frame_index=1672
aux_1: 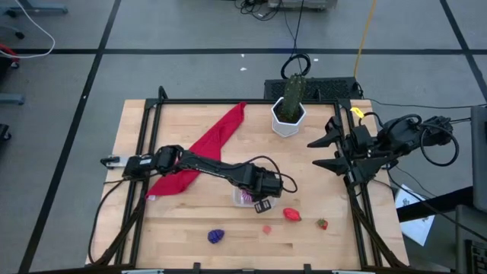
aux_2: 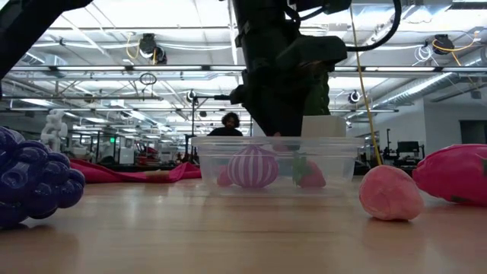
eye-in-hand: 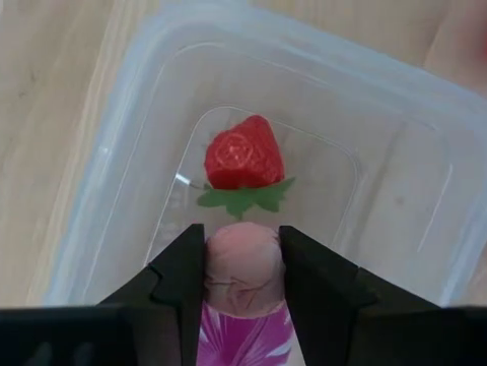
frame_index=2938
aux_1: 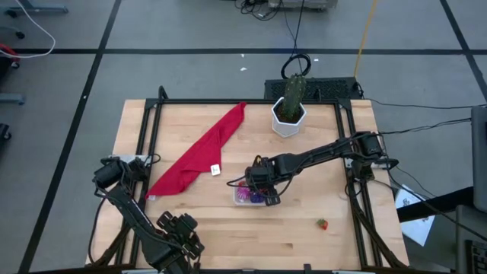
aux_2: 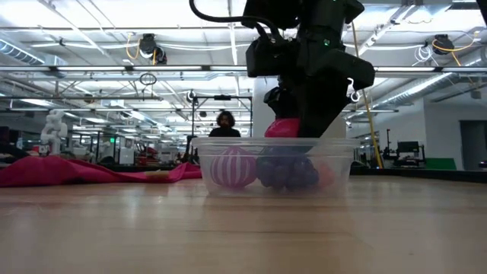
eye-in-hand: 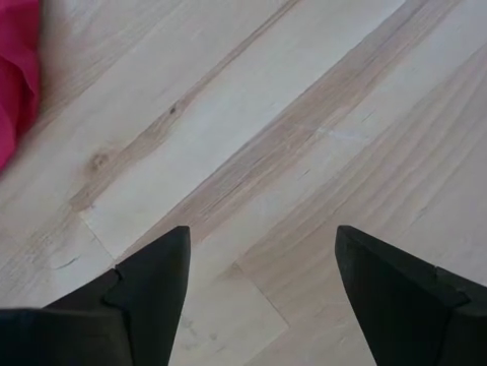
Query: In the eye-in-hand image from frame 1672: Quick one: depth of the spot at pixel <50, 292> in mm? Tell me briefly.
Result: I'd estimate 153 millimeters.
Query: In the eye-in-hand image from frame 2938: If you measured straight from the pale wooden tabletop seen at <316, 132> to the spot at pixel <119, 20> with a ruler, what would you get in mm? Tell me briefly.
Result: It comes to 142 millimeters.
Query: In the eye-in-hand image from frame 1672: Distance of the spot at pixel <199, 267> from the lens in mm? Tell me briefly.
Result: Around 80 millimeters.
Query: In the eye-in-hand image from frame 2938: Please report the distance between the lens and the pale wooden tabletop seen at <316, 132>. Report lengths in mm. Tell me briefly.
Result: 189 millimeters or so.
